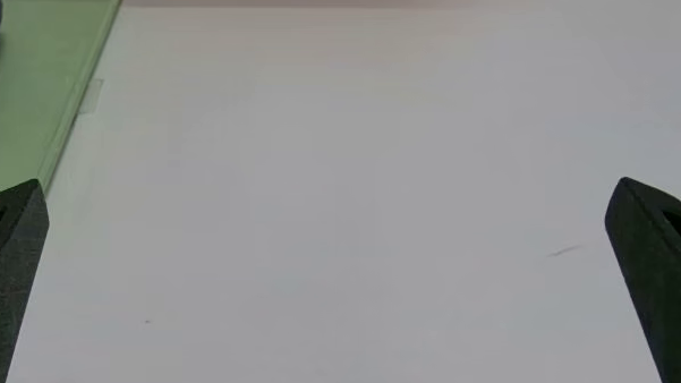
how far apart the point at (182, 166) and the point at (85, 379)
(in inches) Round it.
about 4 in
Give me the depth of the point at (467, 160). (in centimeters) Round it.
about 32 cm
